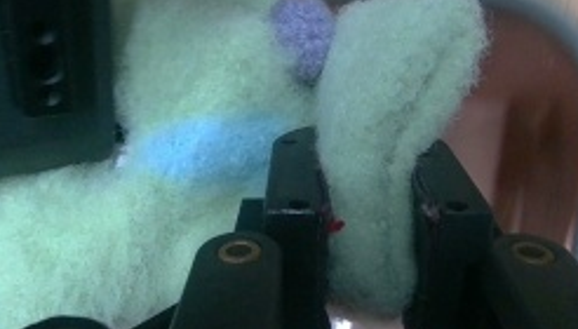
Give me the depth of the green glove at x=163, y=191. I need it in centimeters.
=> 9.1
Not the pixel distance, the real one: how far is the green glove at x=163, y=191 from pixel x=421, y=104? I need it in centimeters.
=> 4.7
What distance is there between pixel x=548, y=92 and pixel x=435, y=290? I need it in centimeters.
=> 16.0
